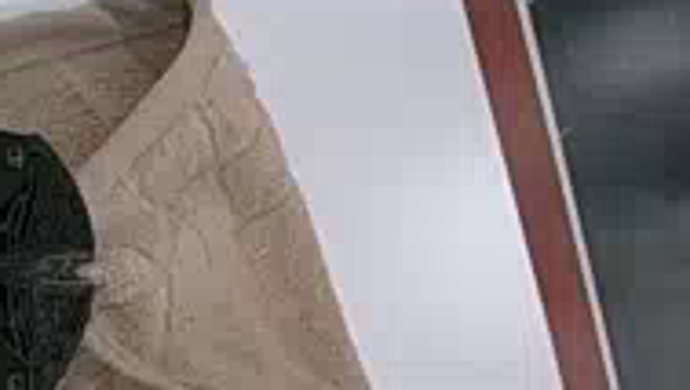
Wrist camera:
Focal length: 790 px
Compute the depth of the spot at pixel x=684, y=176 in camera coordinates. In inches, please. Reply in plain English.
The estimated depth of the spot at pixel x=684, y=176 from the camera is 192.9 in.
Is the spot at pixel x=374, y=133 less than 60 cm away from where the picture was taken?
Yes
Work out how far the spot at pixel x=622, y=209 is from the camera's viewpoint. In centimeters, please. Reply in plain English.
From the viewpoint of this photo, the spot at pixel x=622, y=209 is 369.0 cm away.
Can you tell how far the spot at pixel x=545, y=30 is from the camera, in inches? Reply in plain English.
Looking through the camera, the spot at pixel x=545, y=30 is about 123.3 in away.
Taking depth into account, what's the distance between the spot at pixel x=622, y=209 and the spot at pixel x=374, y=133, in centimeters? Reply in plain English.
As the crow flies, the spot at pixel x=622, y=209 to the spot at pixel x=374, y=133 is 351.6 cm.
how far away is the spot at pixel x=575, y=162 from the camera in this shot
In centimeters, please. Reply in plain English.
The spot at pixel x=575, y=162 appears at a camera distance of 318.2 cm.
